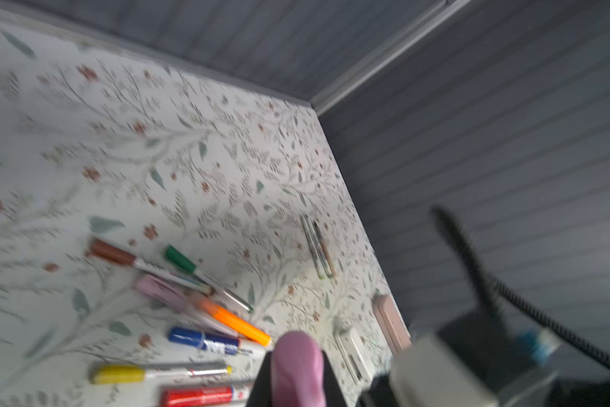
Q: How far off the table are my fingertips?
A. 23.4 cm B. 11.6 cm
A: A
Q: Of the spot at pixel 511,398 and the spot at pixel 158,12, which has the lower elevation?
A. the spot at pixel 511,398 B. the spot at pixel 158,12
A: B
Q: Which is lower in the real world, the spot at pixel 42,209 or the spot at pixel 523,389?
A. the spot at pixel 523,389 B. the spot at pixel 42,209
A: B
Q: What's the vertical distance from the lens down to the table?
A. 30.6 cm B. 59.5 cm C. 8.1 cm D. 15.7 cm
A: A
